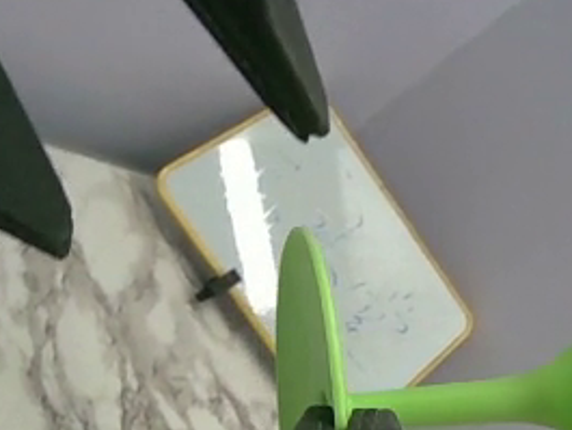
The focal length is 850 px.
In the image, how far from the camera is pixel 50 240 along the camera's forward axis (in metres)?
0.19

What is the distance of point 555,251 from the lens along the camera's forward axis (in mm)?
823

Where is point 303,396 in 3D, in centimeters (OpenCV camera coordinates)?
(0.4, 3.6, 16.8)

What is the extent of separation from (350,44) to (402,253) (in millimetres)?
209

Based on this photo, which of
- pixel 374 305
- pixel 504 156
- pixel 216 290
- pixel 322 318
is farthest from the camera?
pixel 504 156

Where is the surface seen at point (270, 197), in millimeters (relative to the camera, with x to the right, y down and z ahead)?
(-12, -15, 806)

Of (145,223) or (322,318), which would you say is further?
(145,223)

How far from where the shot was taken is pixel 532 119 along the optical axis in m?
0.86

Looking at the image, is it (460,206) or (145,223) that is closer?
(145,223)

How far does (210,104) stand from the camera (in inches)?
32.76

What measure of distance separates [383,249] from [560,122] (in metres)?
0.22

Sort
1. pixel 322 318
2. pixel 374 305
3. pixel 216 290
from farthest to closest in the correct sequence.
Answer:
pixel 374 305 → pixel 216 290 → pixel 322 318

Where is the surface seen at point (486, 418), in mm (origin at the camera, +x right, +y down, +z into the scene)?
(41, 41, 168)

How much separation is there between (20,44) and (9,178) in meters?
0.52

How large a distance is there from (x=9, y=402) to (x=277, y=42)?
0.44 meters

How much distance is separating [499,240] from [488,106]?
0.14 meters

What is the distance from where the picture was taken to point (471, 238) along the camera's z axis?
0.88m

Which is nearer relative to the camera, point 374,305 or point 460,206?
point 374,305

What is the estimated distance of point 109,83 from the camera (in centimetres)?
75.4

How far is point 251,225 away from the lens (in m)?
0.79

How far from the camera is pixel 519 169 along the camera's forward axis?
0.86m

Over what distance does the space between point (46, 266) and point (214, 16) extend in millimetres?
514

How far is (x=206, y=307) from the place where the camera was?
29.89 inches
